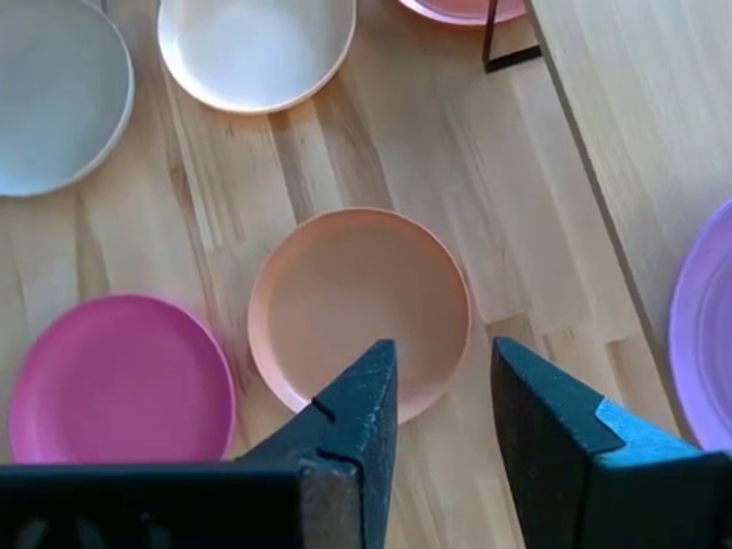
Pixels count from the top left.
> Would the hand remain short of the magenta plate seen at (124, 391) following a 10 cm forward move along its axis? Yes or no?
Yes
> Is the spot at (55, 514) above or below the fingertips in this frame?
Below
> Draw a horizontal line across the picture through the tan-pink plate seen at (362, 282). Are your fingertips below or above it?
Below
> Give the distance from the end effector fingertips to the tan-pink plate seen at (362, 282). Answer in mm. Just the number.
327
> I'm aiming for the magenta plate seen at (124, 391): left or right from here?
left
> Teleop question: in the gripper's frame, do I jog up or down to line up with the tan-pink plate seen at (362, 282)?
down
